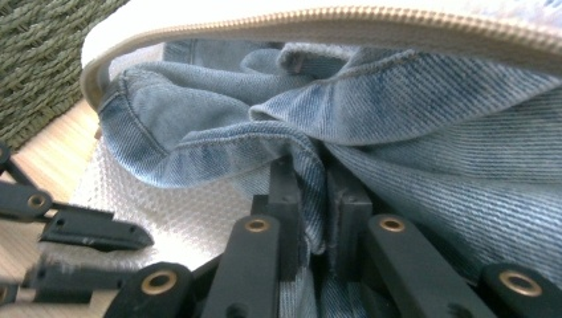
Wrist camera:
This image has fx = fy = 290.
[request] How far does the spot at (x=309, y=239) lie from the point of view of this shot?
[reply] about 8.6 cm
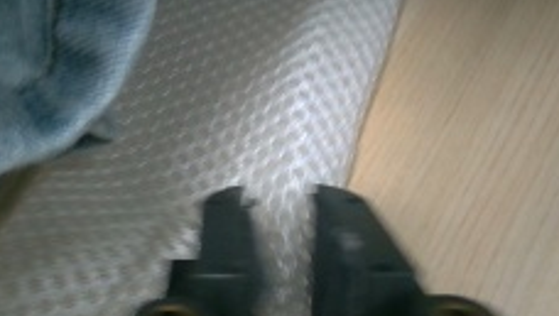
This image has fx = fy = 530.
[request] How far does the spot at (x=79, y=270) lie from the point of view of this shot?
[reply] about 9.4 cm
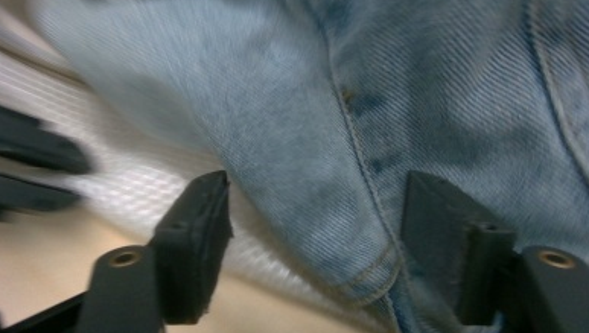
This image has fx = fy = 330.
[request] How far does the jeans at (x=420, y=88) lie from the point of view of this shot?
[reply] about 9.0 cm
